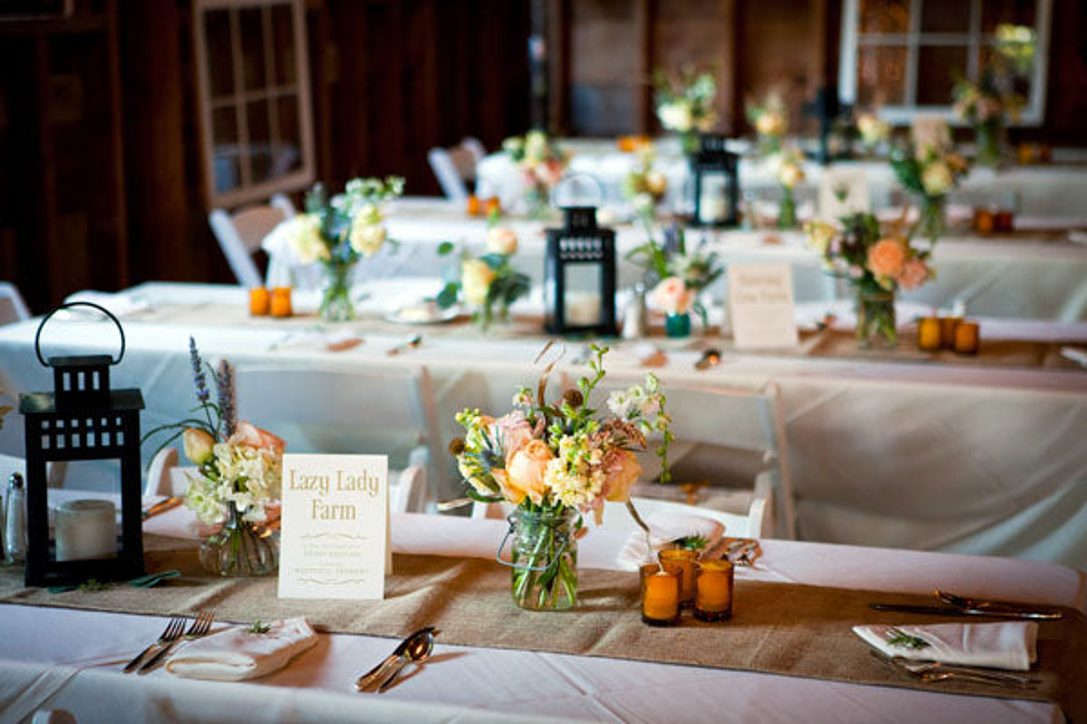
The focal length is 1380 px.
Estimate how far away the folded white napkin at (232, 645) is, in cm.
195.5
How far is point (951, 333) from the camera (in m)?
3.98
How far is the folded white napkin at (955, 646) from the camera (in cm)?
199.3
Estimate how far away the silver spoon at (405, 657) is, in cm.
200.6
